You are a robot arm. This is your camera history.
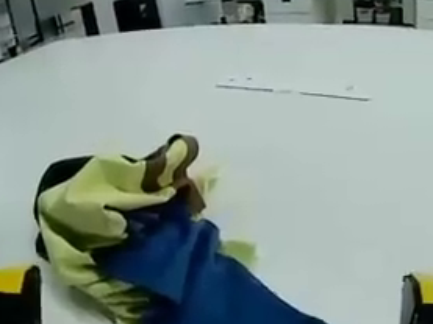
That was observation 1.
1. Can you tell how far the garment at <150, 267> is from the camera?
about 9.0 in
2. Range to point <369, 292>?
about 8.7 in
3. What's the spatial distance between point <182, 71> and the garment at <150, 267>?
about 24.2 in
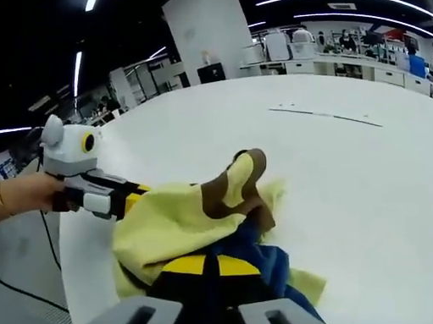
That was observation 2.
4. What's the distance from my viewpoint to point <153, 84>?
about 224.0 in
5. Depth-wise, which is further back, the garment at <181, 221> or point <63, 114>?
point <63, 114>
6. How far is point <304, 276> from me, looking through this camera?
about 4.3 in
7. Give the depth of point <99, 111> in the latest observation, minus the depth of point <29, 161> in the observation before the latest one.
155.0 in
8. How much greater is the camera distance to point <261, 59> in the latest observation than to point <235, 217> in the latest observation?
about 82.3 in
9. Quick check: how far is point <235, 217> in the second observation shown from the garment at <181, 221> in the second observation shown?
about 1.5 in
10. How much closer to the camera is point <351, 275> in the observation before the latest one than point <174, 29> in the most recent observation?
89.9 in
